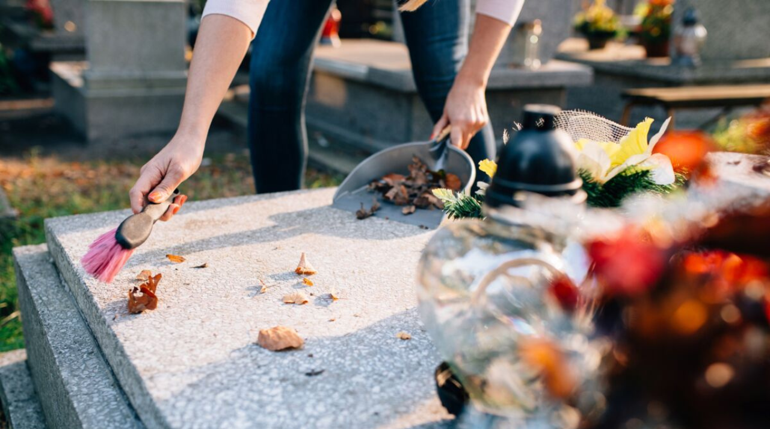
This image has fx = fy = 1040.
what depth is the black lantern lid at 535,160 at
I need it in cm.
100.5 centimeters
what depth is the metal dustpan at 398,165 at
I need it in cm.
182.8 centimeters
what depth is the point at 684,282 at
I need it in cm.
86.9 centimeters
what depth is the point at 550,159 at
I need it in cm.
100.4 centimeters
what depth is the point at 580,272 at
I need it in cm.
99.5 centimeters
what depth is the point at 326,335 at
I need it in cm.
123.4 centimeters
